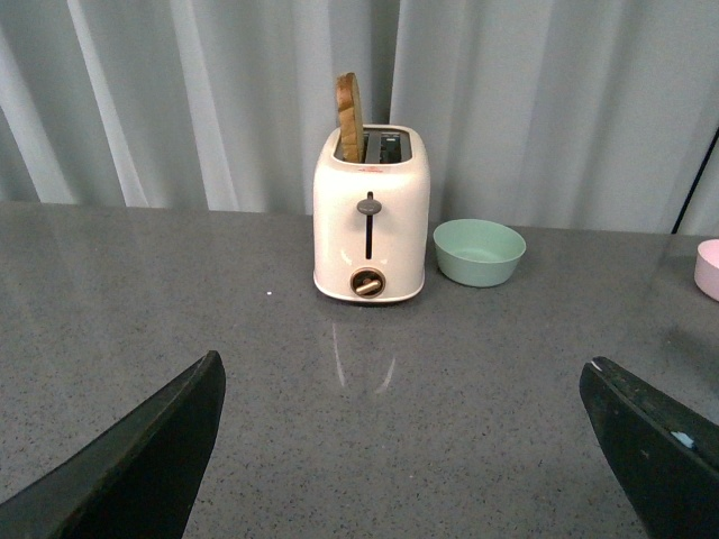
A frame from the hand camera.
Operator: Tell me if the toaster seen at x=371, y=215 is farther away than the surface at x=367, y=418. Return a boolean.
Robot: True
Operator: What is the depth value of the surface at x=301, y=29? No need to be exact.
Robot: 60cm.
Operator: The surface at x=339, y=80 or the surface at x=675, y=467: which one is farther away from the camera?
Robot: The surface at x=339, y=80.
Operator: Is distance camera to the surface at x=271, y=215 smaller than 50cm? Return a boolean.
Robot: False
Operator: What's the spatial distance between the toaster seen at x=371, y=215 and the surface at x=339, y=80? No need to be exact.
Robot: 17cm.
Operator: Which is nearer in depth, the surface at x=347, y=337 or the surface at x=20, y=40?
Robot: The surface at x=347, y=337.
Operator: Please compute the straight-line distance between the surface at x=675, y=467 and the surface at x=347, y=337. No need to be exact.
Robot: 42cm.
